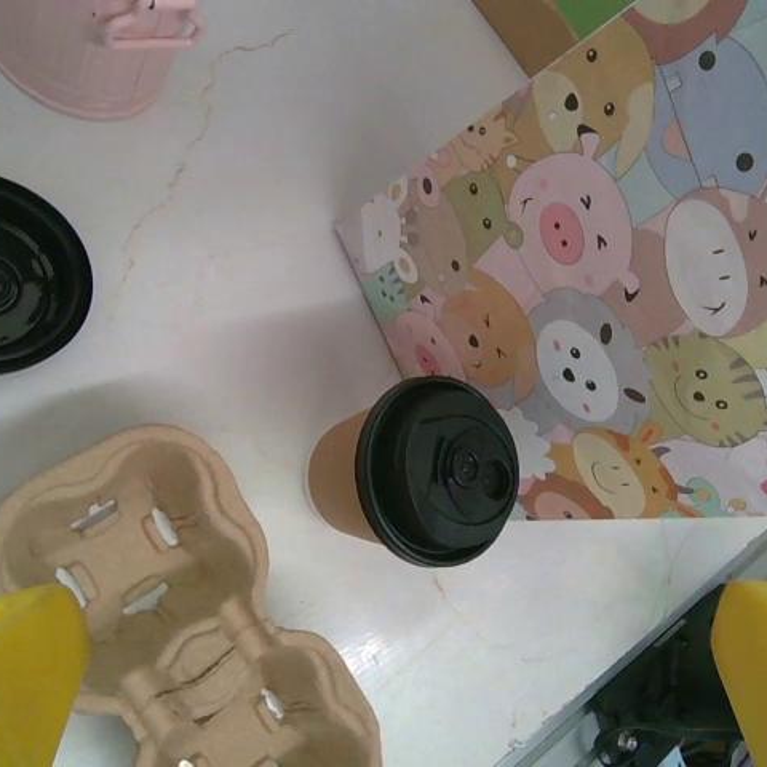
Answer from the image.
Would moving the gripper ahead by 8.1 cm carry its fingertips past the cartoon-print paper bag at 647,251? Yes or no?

No

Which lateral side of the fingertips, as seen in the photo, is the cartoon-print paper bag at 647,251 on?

Right

